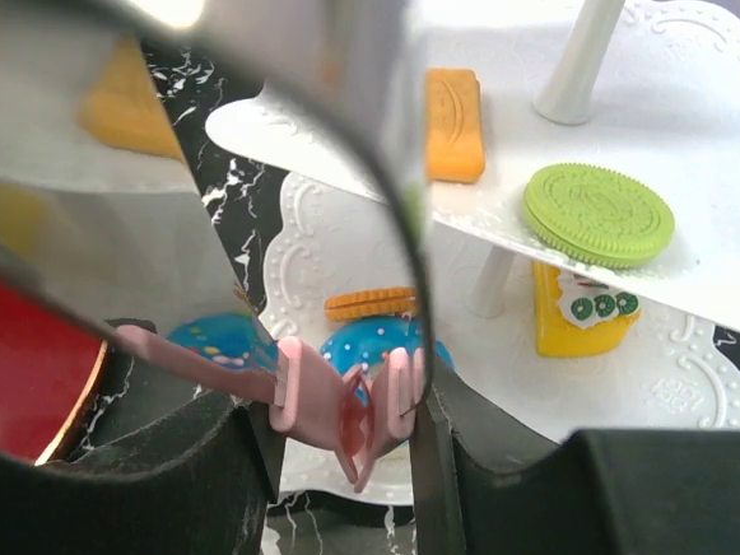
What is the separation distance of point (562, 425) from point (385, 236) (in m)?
0.138

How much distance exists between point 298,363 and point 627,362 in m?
0.237

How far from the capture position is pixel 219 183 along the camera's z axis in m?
0.363

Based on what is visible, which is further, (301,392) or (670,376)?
(670,376)

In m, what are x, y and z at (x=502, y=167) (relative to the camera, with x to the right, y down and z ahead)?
(0.045, -0.038, 0.190)

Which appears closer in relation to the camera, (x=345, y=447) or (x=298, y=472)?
(x=345, y=447)

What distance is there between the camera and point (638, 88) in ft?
0.746

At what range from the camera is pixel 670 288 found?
0.510ft

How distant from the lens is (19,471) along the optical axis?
1.53 inches

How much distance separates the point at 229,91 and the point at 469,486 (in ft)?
1.385

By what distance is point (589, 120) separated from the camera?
210 millimetres

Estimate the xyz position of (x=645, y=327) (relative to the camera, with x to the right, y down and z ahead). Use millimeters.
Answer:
(155, 28, 307)

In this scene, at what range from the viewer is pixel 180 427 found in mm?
86

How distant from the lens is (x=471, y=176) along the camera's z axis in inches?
7.12

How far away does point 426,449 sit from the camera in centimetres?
10.2

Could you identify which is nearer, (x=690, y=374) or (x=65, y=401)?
(x=65, y=401)

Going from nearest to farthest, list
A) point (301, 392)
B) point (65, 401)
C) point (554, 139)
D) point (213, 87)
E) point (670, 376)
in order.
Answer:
point (301, 392)
point (554, 139)
point (65, 401)
point (670, 376)
point (213, 87)

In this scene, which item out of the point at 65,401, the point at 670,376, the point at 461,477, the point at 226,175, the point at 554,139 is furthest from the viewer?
the point at 226,175

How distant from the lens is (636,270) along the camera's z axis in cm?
16.0

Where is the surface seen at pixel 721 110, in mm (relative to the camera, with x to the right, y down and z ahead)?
(142, -68, 222)

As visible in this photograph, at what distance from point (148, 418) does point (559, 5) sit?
0.273 metres

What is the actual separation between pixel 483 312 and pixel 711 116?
0.138m
